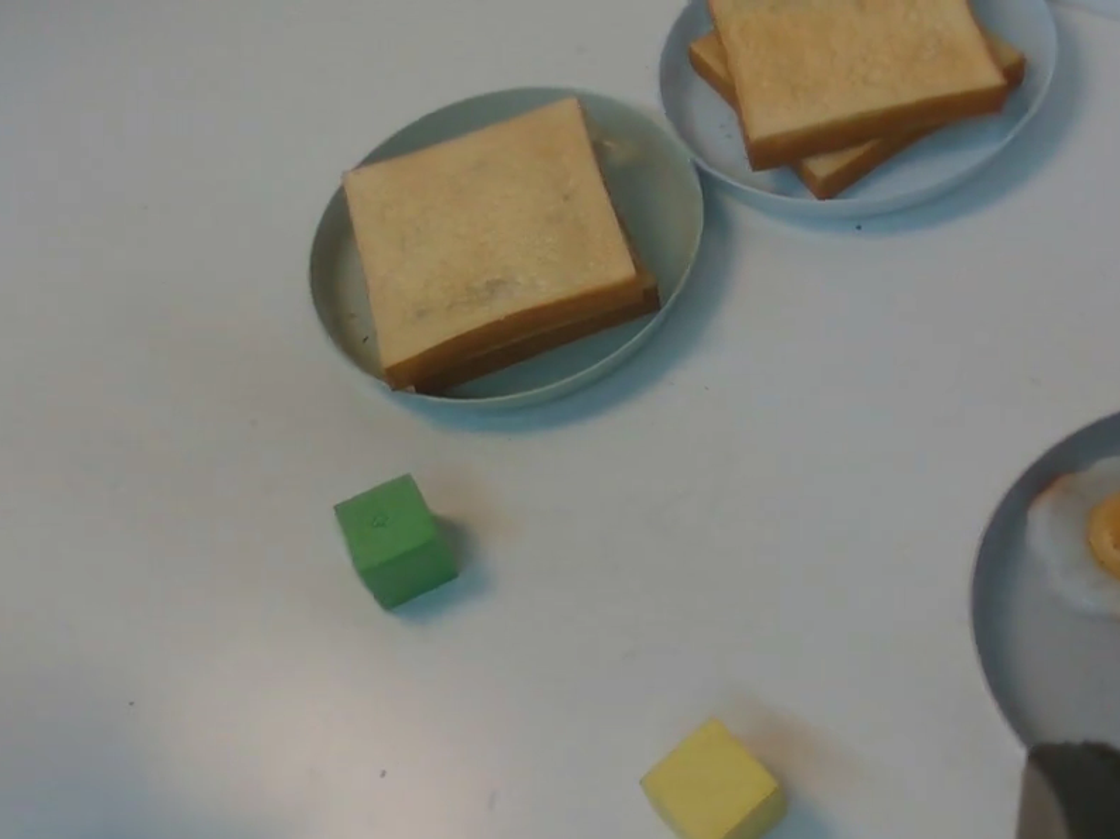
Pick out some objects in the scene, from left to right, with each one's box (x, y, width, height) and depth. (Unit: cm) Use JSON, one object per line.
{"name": "gray plate", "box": [310, 87, 394, 321], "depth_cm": 62.0}
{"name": "green cube", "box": [334, 474, 123, 135], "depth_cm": 50.6}
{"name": "bread slice", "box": [343, 99, 300, 290], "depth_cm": 57.0}
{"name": "bread slice", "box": [415, 269, 245, 124], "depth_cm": 56.3}
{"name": "light blue plate", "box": [660, 0, 398, 219], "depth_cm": 62.9}
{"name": "bread slice", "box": [688, 28, 339, 171], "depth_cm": 58.0}
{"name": "bread slice", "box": [708, 0, 299, 169], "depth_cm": 58.9}

